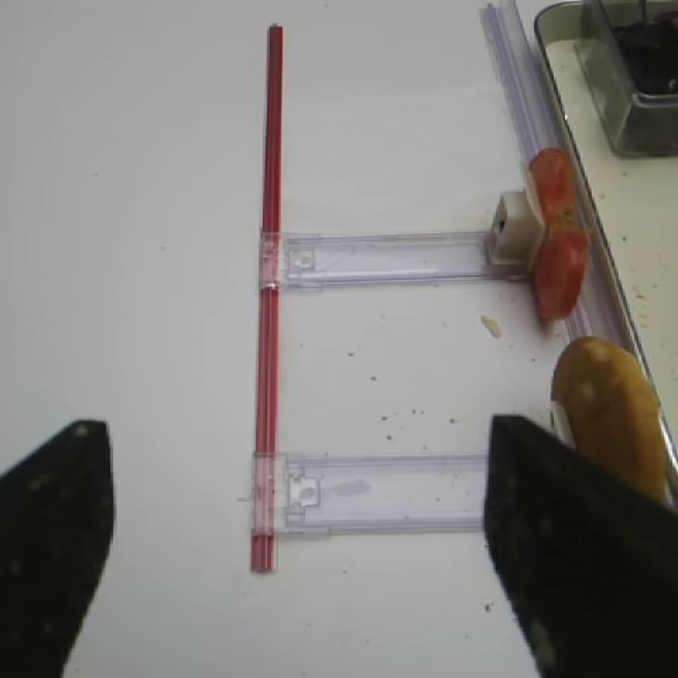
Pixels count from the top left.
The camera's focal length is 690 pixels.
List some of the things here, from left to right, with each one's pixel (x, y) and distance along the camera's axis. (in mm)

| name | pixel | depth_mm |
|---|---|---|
| clear plastic rail | [295, 262] | 410 |
| red tomato slice | [560, 266] | 341 |

